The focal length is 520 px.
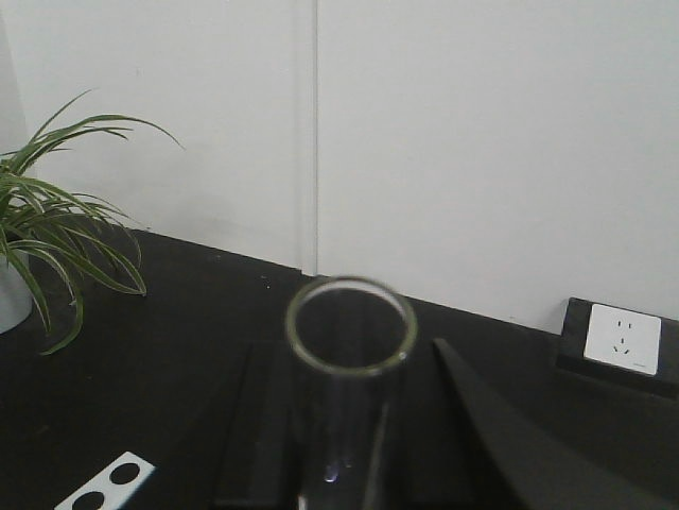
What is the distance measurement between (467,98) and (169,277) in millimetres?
588

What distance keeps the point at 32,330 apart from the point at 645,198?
873 mm

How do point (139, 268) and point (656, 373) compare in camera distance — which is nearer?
point (656, 373)

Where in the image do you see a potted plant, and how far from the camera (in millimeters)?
[64,214], 796 millimeters

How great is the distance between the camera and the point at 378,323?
0.314ft

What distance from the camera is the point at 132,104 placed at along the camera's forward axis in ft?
3.343

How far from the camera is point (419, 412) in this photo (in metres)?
0.090

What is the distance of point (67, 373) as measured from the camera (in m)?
0.695

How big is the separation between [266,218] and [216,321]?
23.5 centimetres

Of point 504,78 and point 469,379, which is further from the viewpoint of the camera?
point 504,78

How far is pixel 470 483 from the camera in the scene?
7.7 cm

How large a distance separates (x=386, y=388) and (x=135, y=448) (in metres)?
0.588

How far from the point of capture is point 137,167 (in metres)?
1.074

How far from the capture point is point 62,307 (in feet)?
2.755

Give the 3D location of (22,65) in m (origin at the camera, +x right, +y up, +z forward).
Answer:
(-0.670, 0.364, 1.120)

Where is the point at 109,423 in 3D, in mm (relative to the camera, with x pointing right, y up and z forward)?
(-267, -217, 615)

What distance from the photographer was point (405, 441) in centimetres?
8.3

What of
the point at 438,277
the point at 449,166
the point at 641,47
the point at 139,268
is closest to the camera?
the point at 641,47
